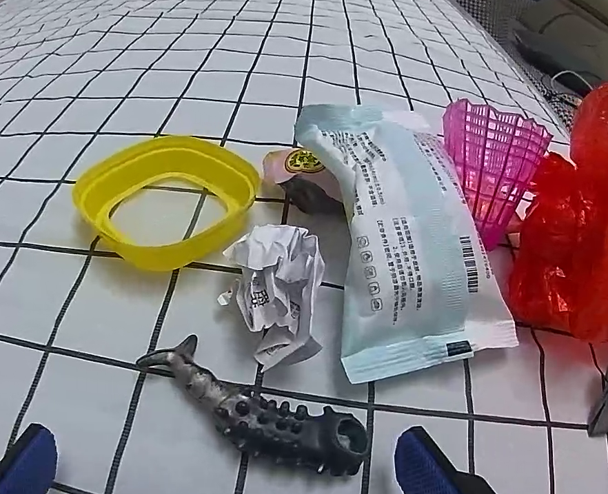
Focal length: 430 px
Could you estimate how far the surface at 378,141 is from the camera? 6.2 in.
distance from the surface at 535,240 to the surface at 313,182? 3.8 in.
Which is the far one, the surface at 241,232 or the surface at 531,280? The surface at 241,232.
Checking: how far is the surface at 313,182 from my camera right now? 7.0 in.
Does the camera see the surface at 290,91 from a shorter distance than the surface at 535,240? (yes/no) No.
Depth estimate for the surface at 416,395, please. 5.5 in.
